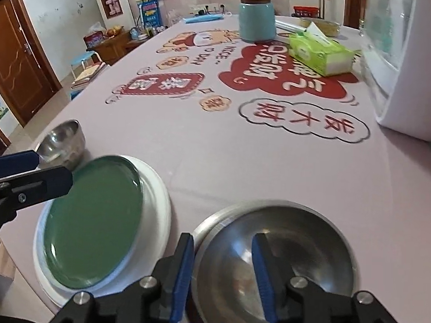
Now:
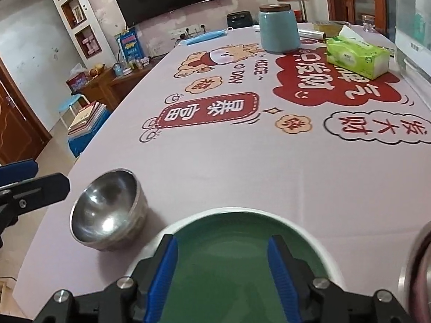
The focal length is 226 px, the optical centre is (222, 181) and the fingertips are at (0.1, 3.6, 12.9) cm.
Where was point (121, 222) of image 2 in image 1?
[58, 153]
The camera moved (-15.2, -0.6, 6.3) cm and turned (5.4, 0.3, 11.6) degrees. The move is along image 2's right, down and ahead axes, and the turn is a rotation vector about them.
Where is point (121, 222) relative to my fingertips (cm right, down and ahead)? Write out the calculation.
Match in image 1: (58, 153)
Lens distortion: too large to triangulate
Depth ≈ 22.0 cm
Right of the camera ≈ -10.7 cm
Down from the camera ≈ 4.4 cm
Offset = (right, down, depth) - fingertips = (-10.7, 4.4, 22.0) - (0.1, 3.6, 12.9) = (-10.8, 0.8, 9.1) cm
Between the fingers? no
